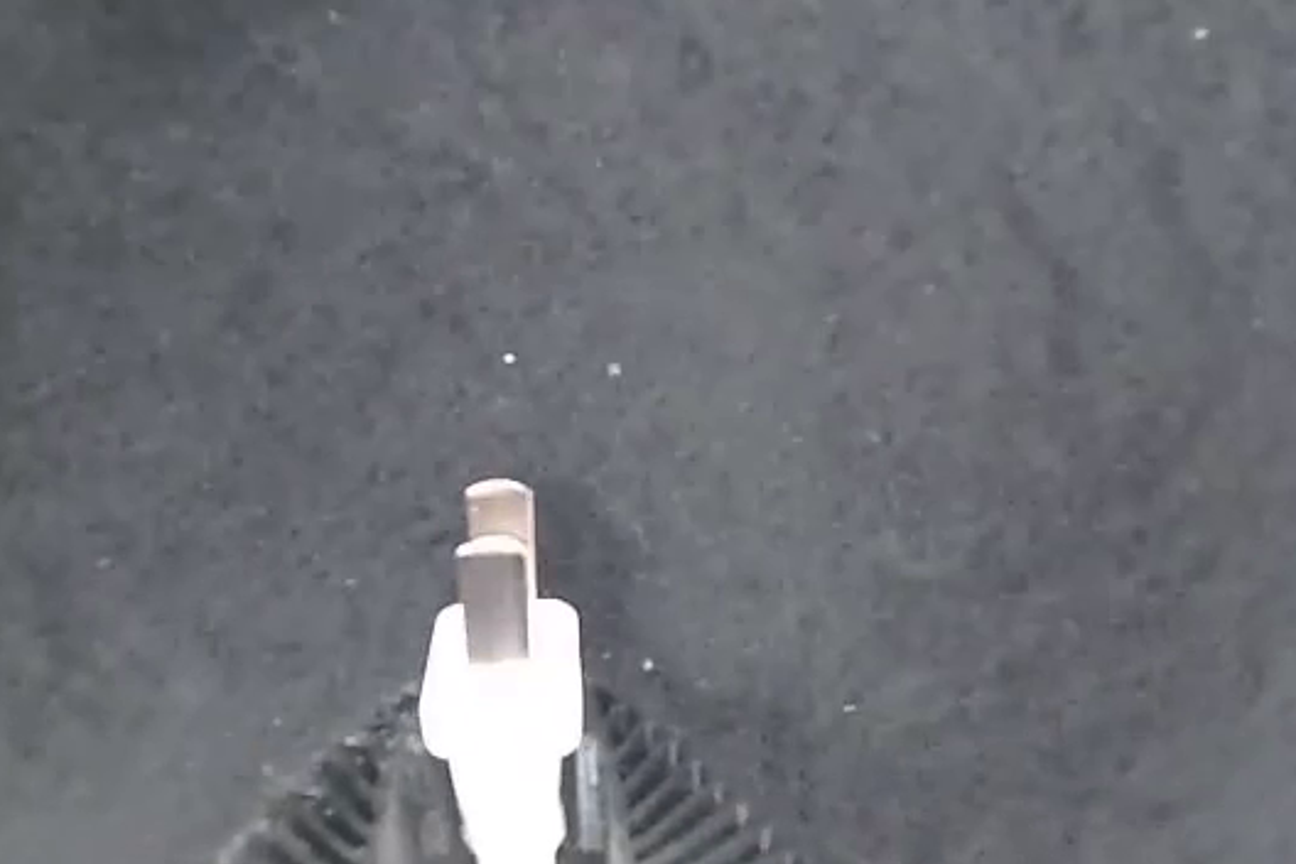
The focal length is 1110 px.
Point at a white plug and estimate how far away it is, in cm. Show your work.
Position in the image: (506, 725)
Endpoints: (420, 730), (580, 730)
Apparent size = 580 − 420 = 160 px
Actual size ≈ 1.6 cm
Depth = focal length × actual size ÷ apparent size = 1110 × 1.6 ÷ 160 = 11.1 cm
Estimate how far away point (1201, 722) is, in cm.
13.9
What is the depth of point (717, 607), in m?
0.127
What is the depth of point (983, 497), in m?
0.127
